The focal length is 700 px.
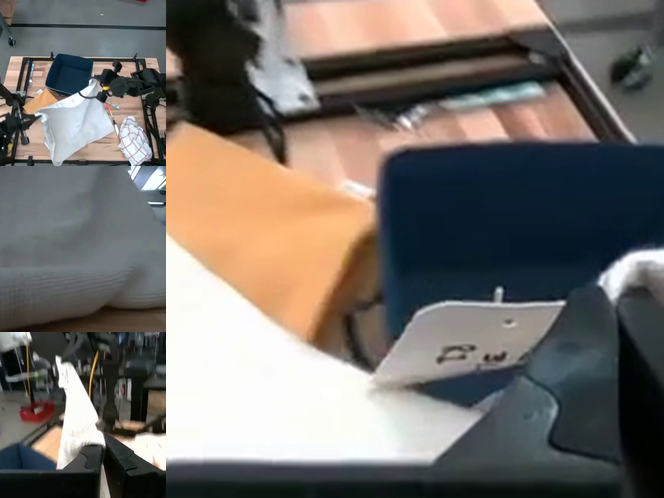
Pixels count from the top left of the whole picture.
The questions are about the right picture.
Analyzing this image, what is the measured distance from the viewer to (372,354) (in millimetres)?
570

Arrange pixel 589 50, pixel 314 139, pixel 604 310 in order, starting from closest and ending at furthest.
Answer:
pixel 604 310 → pixel 314 139 → pixel 589 50

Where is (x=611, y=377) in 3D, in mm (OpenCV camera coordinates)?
(21, 14, 73)

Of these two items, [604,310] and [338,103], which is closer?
[604,310]

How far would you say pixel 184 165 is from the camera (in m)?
0.65

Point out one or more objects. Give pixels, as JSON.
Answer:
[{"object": "label", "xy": [468, 343]}]

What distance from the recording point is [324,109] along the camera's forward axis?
70.3cm

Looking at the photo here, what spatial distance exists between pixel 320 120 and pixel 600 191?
0.29 metres

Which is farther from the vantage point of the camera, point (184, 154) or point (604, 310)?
point (184, 154)

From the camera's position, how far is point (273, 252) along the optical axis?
59.0 centimetres

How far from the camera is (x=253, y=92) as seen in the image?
679 mm

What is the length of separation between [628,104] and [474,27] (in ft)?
3.94

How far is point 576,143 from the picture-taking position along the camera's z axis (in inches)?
21.36

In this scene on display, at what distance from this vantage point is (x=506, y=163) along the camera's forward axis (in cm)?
54.8

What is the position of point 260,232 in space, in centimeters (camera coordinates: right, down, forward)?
(-12.3, -1.4, 61.3)

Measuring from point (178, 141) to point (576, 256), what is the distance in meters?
0.37

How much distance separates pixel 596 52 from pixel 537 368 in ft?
6.74

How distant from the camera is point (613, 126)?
74.1 centimetres
